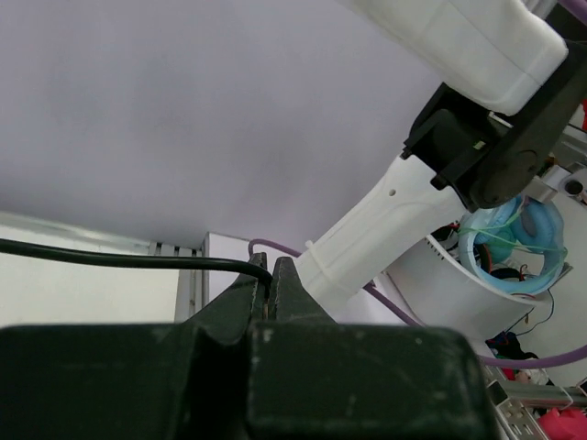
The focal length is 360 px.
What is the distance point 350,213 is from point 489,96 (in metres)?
0.145

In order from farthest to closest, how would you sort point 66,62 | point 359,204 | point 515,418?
point 515,418 → point 66,62 → point 359,204

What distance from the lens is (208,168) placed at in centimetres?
57.0

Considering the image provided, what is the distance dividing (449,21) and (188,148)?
419mm

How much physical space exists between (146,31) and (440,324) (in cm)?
68.7

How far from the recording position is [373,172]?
0.638 meters

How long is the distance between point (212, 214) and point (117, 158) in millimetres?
175

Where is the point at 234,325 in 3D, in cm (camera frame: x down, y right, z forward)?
(2.2, -1.1, 7.7)

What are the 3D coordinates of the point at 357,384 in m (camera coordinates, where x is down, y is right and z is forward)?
(0.013, 0.006, 0.030)

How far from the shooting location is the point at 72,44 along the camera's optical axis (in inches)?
17.36

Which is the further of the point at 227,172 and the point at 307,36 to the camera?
the point at 227,172

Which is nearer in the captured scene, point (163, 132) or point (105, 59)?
point (105, 59)

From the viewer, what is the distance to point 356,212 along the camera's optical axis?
1.093ft

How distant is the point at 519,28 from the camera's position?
0.221 m

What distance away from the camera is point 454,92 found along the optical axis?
12.00 inches

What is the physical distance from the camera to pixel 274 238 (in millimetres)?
696

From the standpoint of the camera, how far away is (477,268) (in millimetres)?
651
